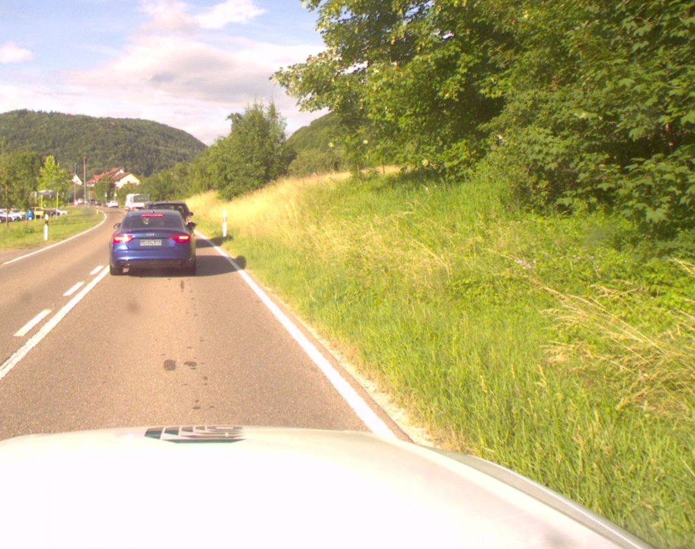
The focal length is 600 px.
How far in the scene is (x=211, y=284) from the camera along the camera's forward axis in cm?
1095

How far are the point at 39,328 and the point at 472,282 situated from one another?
18.9 ft

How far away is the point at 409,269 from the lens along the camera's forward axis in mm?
9076

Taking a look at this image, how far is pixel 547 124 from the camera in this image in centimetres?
1050

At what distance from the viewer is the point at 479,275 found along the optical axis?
923 cm

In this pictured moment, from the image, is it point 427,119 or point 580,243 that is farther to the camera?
point 427,119

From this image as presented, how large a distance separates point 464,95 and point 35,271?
1082 cm

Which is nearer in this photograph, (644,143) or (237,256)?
(644,143)

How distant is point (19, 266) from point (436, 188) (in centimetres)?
1021

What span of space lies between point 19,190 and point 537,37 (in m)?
53.2

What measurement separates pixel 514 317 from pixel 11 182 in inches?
1801

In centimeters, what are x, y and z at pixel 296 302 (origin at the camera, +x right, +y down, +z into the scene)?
(-79, 39, 877)

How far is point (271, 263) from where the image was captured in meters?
13.0

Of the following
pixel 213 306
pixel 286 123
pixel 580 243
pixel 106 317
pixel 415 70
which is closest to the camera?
pixel 106 317

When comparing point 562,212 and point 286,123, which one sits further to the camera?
point 286,123

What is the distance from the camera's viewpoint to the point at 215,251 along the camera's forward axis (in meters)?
18.4

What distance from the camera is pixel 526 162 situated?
1082cm

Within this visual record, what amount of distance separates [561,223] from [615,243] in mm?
1267

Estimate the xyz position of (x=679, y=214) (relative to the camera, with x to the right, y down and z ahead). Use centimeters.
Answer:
(421, -86, 943)

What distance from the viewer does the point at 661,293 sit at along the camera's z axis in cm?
793

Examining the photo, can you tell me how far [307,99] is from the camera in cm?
1511

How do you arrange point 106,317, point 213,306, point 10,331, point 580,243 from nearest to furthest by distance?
point 10,331
point 106,317
point 213,306
point 580,243

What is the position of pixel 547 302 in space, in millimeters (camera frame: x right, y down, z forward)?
(2303, 288, 8374)
